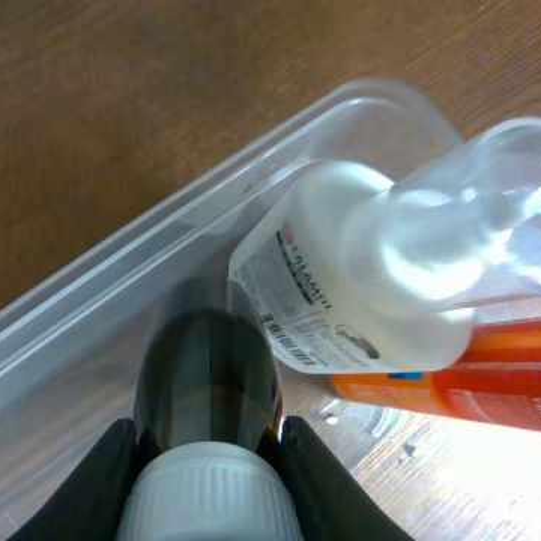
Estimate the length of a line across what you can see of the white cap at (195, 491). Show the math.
True size ≈ 2.3 cm
Edge pixels: (132, 491), (286, 491)
Size in the image = 286 − 132 = 154 px
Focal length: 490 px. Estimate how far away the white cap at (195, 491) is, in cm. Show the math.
Distance = focal length × true size ÷ size in the image = 490 × 2.3 ÷ 154 = 7.3 cm
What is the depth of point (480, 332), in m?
0.132
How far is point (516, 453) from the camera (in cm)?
22.5
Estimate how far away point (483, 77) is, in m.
0.261
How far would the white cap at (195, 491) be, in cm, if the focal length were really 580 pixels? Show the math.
Distance = focal length × true size ÷ size in the image = 580 × 2.3 ÷ 154 = 8.7 cm
